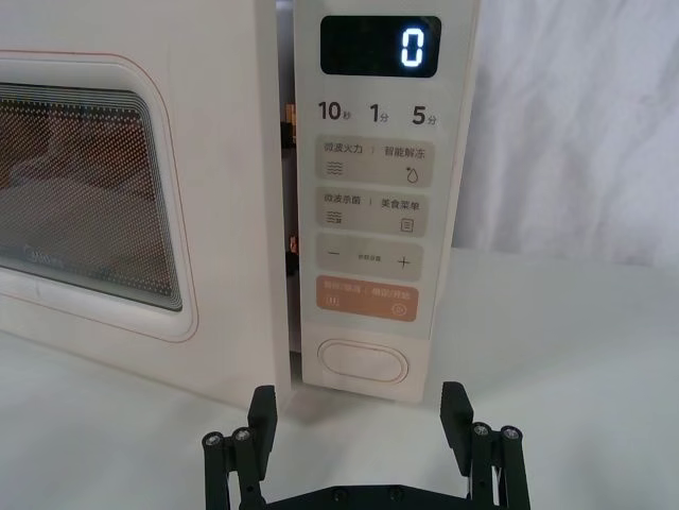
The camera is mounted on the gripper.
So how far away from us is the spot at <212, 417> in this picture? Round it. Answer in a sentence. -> The spot at <212, 417> sits about 27 cm away.
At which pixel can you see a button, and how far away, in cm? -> <365, 360>, 26 cm
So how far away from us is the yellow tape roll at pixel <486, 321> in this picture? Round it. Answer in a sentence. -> I can't tell, because I don't see any yellow tape roll.
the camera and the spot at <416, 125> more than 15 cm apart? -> yes
